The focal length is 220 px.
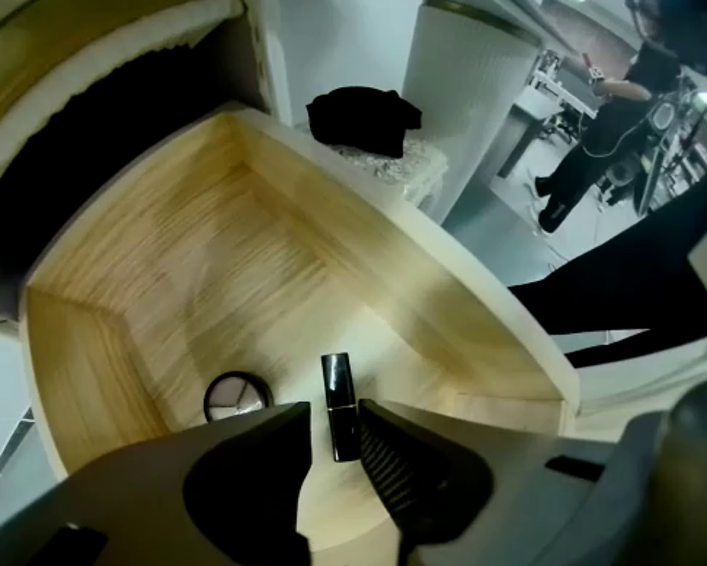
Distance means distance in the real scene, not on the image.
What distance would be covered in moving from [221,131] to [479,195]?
1189 millimetres

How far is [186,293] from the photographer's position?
0.505 feet

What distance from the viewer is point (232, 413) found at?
0.393 ft

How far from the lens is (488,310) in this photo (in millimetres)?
81

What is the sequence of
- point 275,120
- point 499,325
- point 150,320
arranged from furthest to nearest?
point 150,320, point 275,120, point 499,325

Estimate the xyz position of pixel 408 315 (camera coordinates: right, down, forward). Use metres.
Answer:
(0.034, 0.020, 0.134)

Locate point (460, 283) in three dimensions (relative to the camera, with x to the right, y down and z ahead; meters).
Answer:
(0.043, 0.000, 0.084)

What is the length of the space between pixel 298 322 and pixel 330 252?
57 mm

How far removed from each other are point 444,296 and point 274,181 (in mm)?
134

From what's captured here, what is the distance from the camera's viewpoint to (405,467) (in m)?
0.060

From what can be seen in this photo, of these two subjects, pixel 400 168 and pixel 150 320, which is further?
pixel 400 168

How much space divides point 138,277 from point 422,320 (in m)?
0.231

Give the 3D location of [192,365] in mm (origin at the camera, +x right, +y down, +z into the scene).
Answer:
(-123, 63, 136)

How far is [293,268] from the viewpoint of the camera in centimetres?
17.0

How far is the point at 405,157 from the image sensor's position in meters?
0.402

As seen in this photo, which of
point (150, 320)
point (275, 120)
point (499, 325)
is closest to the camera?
point (499, 325)

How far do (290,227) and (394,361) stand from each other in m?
0.137

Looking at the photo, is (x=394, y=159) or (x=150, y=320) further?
(x=394, y=159)

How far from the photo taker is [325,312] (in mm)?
161

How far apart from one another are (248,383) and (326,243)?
110 mm

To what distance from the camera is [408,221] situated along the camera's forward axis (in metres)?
0.091

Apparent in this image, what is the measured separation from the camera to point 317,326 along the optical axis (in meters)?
0.157

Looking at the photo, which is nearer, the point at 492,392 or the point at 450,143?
the point at 492,392
